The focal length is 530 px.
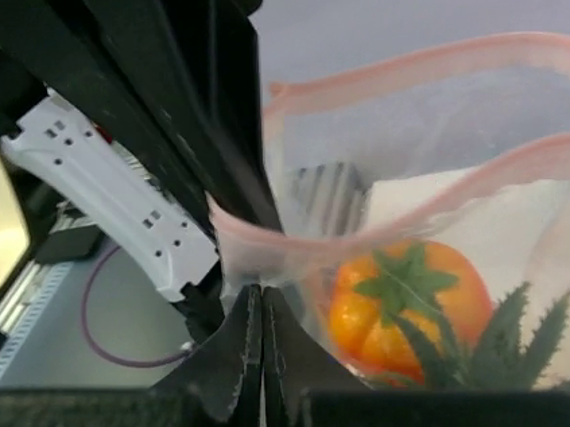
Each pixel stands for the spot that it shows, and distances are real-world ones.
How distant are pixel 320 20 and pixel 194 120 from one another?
531mm

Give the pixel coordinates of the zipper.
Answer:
(465,53)

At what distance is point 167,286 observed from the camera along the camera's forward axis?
0.454 metres

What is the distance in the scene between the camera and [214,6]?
150mm

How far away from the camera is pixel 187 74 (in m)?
0.123

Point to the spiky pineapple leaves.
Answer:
(505, 338)

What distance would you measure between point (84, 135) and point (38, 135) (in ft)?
0.115

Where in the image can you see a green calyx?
(407,282)

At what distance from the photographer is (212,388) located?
78 mm

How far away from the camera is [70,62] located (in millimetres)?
119

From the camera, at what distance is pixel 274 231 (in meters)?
0.140

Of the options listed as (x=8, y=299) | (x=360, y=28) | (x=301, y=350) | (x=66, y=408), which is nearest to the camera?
(x=66, y=408)

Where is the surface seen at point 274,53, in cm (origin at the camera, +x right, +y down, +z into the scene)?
(-1.4, -19.7, 65.6)

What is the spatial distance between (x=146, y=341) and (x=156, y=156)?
57.8cm

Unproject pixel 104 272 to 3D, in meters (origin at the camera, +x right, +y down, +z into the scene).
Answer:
(-0.280, 0.092, 0.806)

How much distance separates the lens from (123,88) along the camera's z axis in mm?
122

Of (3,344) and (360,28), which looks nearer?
(360,28)

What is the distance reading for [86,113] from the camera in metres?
0.125

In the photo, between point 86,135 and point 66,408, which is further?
point 86,135

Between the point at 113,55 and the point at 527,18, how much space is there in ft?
1.799
